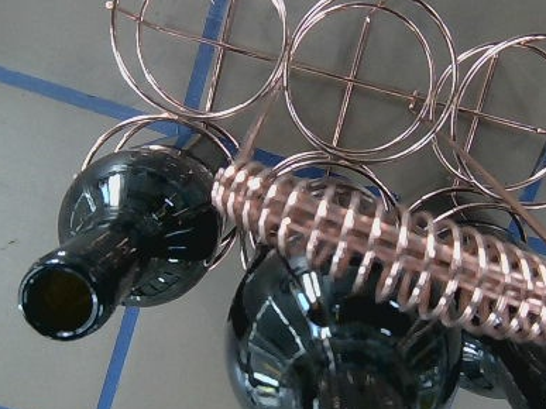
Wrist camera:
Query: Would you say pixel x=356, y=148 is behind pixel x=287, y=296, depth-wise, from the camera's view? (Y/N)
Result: Y
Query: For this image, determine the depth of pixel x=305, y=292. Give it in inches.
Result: 7.1
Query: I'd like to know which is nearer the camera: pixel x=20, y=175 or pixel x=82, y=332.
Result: pixel x=82, y=332
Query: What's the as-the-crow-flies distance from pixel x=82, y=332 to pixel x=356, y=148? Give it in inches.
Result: 10.8
